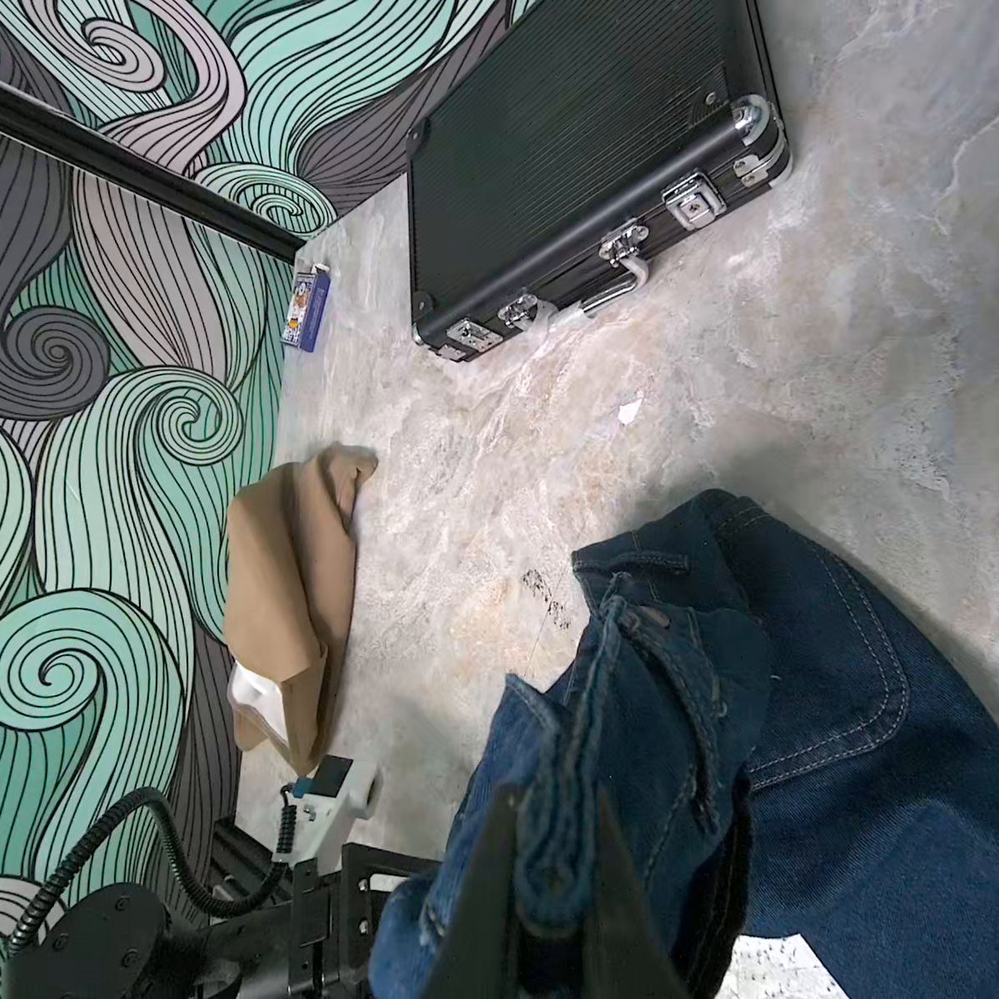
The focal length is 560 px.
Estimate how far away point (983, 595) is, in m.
0.25
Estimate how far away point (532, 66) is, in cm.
41.4
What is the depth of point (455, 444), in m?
0.49
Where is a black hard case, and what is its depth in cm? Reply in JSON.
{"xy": [618, 98], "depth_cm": 35.4}
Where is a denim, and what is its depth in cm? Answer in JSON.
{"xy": [802, 764], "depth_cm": 23.9}
